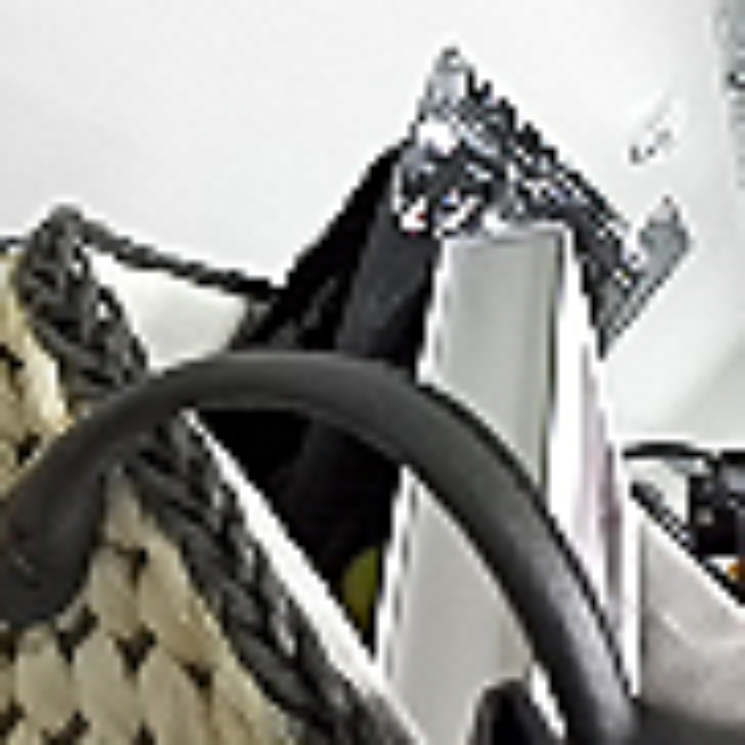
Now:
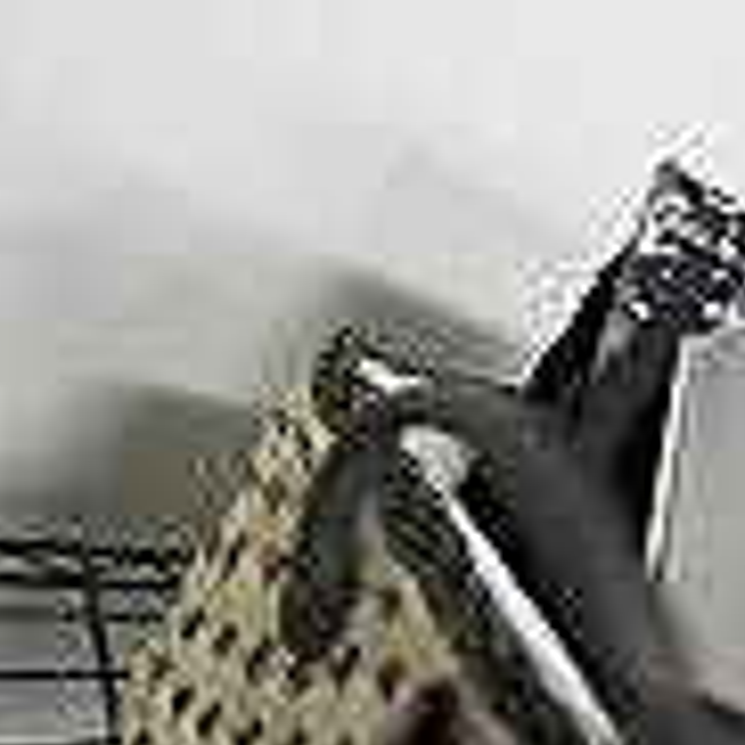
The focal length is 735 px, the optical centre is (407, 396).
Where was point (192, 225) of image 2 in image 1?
out of view
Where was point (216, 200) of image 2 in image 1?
out of view
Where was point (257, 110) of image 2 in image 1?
out of view
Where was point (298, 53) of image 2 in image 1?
out of view
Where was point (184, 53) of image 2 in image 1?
out of view
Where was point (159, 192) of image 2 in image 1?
out of view
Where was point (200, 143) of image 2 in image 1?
out of view
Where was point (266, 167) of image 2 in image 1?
out of view
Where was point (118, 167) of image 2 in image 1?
out of view
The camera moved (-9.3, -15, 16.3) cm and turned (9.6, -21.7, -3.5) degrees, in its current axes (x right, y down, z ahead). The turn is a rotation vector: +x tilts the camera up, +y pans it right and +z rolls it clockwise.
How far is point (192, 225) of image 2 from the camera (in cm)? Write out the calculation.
In image 1: out of view, so can't triangulate
Depth by eye ≈ 32.7 cm
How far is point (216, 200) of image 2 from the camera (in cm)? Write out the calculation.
In image 1: out of view, so can't triangulate
Depth by eye ≈ 32.6 cm
